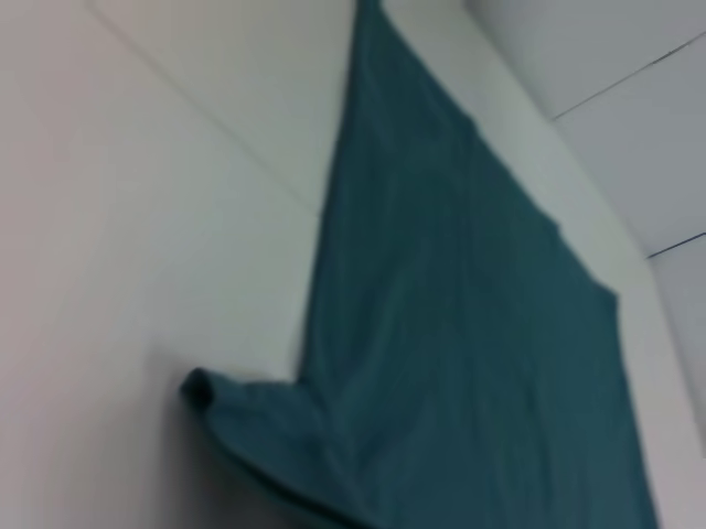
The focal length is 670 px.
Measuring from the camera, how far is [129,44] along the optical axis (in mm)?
337

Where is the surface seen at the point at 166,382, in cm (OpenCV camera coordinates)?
(-7.2, 4.6, 27.1)

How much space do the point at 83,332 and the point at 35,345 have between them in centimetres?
2.0

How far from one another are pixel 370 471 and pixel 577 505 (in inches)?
10.81

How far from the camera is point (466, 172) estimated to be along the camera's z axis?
63.9cm

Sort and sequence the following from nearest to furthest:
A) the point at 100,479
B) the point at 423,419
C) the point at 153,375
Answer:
the point at 100,479 → the point at 153,375 → the point at 423,419

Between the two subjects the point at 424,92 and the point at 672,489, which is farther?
the point at 672,489

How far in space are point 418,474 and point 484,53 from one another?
25.76 inches

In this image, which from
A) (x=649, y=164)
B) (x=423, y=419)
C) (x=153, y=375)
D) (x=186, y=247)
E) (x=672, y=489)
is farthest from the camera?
(x=649, y=164)

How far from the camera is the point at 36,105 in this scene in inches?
10.80

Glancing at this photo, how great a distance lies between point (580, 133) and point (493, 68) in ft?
0.76

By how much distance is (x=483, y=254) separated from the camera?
1.962ft

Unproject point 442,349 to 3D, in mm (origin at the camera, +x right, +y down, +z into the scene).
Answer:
(67, 56, 466)

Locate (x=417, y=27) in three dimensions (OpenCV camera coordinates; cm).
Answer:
(7.4, -25.1, 70.0)

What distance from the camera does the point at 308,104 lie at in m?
0.46

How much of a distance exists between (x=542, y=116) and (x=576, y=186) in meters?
0.12

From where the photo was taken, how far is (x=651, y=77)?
3.165ft

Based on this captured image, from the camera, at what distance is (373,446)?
356 mm

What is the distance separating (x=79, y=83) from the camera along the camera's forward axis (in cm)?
29.8

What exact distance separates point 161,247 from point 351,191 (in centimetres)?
17.9

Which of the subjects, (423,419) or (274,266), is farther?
(423,419)

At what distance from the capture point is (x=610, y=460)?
2.111 feet
